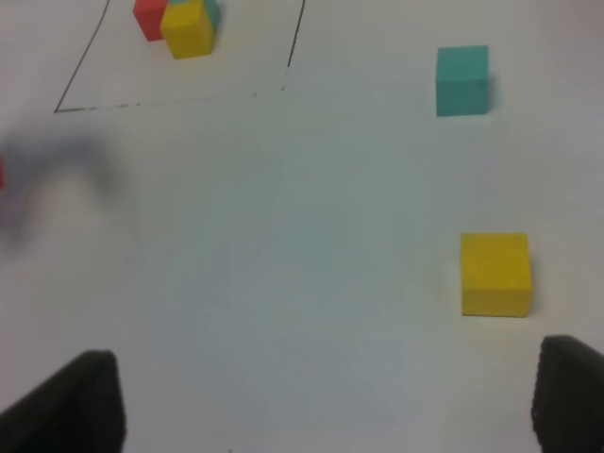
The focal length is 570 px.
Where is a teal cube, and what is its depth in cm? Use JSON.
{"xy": [462, 68], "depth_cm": 44.1}
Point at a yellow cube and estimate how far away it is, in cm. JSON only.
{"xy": [495, 259], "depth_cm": 34.2}
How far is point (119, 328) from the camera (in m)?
0.39
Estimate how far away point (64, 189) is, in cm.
48.3
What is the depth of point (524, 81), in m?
0.47
